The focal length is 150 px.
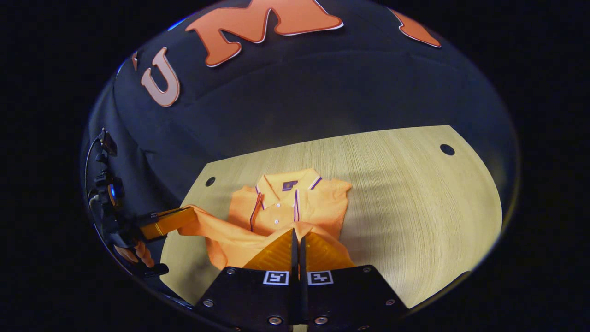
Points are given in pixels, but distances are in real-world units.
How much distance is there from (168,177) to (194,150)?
0.211 meters

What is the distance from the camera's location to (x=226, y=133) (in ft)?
1.576

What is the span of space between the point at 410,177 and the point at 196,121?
0.685 m

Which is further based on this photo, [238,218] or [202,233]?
[238,218]

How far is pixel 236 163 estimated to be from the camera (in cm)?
53.3

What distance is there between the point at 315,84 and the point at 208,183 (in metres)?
0.528

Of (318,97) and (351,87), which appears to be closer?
(351,87)

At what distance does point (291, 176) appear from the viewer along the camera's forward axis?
376mm

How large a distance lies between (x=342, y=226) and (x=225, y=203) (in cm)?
32.2

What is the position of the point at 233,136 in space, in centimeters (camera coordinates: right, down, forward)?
(-22.7, -13.8, 49.0)

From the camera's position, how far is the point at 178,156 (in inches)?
19.69

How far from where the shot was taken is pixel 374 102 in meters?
0.318

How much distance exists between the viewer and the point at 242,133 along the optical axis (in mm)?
475

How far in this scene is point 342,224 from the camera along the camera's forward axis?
0.796 feet

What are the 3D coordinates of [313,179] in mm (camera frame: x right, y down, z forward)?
(41, 25, 335)

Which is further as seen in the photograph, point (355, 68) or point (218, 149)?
point (218, 149)

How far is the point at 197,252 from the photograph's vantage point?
268mm

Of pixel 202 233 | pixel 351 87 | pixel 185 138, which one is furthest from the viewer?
pixel 185 138

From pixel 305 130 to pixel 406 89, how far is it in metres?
0.345

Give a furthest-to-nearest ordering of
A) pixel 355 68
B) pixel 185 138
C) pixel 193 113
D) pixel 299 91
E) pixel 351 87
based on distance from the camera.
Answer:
1. pixel 185 138
2. pixel 193 113
3. pixel 299 91
4. pixel 351 87
5. pixel 355 68

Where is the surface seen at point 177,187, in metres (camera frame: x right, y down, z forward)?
(-0.579, 0.097, 0.548)

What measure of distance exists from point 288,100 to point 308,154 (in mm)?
186

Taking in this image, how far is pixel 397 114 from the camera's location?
1.087 feet
